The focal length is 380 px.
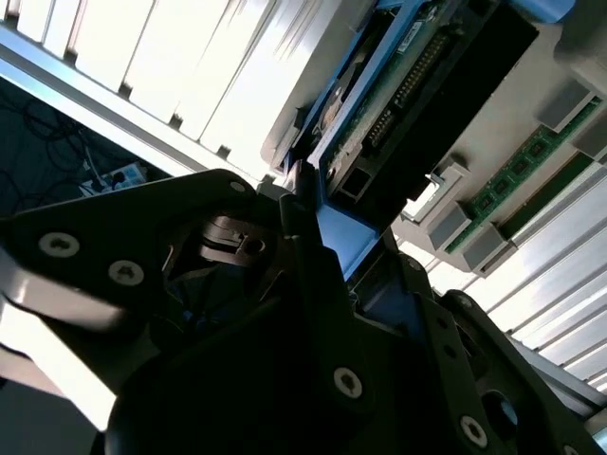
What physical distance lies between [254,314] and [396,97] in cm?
7.5

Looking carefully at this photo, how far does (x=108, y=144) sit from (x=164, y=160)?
3.342ft

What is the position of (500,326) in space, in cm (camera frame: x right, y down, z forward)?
(19.2, 9.8, 36.1)

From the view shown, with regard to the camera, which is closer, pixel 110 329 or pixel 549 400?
pixel 110 329

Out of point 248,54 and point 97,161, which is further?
point 97,161

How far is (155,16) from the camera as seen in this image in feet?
0.777

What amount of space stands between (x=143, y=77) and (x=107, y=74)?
2.5 centimetres

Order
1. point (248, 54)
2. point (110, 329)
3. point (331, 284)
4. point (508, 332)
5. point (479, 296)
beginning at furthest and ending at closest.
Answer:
1. point (508, 332)
2. point (479, 296)
3. point (248, 54)
4. point (331, 284)
5. point (110, 329)

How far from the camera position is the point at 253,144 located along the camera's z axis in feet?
0.915

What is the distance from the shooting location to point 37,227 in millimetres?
68

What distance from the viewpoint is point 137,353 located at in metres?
0.067

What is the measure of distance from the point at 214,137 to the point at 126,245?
21.7 cm

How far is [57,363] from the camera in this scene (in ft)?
0.210

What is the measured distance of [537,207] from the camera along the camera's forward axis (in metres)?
0.278

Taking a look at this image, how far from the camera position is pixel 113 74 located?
257 millimetres

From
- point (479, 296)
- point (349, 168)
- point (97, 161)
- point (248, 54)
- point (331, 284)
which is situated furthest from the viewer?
point (97, 161)

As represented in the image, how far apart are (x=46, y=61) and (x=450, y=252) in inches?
12.43

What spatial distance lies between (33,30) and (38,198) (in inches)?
49.10

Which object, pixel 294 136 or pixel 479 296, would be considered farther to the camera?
pixel 479 296

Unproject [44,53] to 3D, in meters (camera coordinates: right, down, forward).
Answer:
(-0.174, -0.116, 0.250)

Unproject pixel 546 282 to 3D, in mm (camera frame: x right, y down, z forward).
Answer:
(217, 50, 329)

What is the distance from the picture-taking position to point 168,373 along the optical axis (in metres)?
0.060

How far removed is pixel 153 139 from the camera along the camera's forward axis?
281mm
